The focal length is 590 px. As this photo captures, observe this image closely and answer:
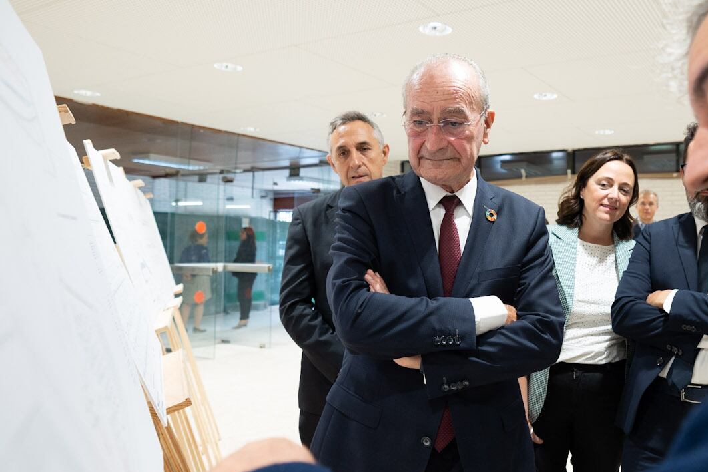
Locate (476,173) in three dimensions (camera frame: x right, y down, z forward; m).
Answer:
(0.31, -0.16, 1.46)

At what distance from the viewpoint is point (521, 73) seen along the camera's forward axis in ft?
15.9

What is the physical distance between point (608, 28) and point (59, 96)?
5112 mm

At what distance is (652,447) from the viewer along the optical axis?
1718 mm

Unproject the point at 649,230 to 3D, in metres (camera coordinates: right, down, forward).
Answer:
(1.05, -0.02, 1.95)

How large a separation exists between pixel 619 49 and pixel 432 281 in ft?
12.1

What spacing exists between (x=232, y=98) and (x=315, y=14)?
241 cm

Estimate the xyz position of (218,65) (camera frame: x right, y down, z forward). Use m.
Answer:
(-1.04, -1.40, 5.14)

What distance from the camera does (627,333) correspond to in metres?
1.80

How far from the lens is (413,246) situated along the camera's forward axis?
140 centimetres

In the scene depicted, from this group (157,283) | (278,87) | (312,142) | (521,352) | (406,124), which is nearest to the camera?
(521,352)

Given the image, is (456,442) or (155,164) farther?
(155,164)

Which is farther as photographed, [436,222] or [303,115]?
[303,115]

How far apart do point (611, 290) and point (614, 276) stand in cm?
7

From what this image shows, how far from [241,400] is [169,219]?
2606 millimetres

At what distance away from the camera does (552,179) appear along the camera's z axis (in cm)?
862

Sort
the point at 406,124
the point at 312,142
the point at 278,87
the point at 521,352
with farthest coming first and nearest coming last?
the point at 312,142 → the point at 278,87 → the point at 406,124 → the point at 521,352

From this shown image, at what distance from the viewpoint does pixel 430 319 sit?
4.10 ft

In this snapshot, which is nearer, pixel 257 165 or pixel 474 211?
pixel 474 211

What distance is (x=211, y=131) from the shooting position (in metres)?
7.69

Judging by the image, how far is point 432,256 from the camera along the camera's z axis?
1.39 m

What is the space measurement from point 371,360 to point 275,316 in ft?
20.5

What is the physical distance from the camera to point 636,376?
1786 millimetres
